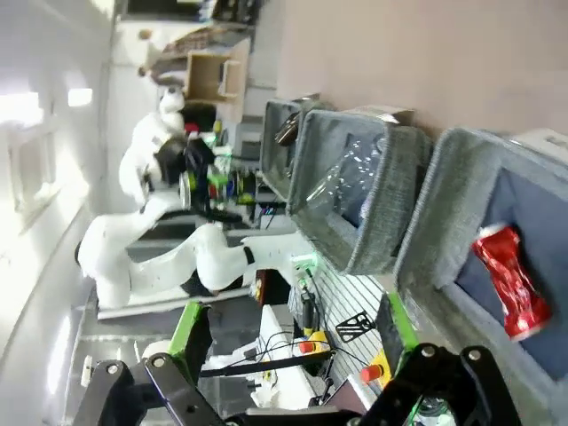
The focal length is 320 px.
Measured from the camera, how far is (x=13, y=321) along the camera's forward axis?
5.895ft

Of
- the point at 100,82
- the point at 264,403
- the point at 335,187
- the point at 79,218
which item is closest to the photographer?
the point at 335,187

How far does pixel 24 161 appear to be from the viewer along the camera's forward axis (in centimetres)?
212.2

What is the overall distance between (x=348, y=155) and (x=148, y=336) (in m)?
3.558

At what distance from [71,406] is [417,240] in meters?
3.461

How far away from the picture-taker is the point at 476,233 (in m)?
0.343

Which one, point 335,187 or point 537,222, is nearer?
point 537,222

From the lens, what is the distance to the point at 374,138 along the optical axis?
53.6cm

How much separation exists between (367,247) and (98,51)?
4.881 meters

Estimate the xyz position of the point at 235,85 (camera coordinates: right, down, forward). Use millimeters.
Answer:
(-352, -961, 2176)

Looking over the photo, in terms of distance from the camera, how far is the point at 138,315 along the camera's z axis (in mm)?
3553

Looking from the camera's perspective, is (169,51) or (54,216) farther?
(169,51)

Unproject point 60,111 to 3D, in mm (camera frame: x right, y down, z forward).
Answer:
(-2448, -1176, 2793)

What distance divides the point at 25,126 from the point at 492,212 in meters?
3.165

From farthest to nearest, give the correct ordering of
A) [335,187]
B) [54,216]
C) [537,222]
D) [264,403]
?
[54,216], [264,403], [335,187], [537,222]

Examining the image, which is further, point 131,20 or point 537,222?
point 131,20

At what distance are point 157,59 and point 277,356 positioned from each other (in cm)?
489.8

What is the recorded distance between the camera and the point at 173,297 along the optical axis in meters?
3.465

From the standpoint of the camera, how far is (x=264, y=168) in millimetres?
949

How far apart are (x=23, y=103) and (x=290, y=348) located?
9.328 feet

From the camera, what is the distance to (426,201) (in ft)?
1.102

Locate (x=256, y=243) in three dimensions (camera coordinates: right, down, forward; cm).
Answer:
(-8.9, 7.8, 100.7)

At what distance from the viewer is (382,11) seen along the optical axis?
48.4cm
